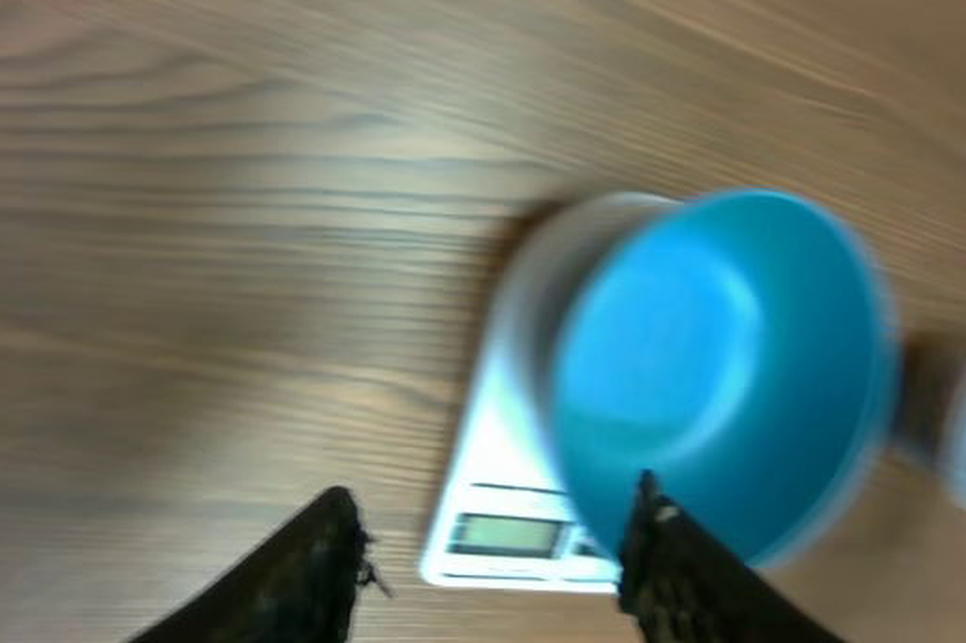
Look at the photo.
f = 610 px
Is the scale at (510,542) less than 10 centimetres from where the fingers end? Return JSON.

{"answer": false}

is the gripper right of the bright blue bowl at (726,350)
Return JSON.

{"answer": false}

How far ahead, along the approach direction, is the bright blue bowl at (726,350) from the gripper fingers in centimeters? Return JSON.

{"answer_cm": 20.9}

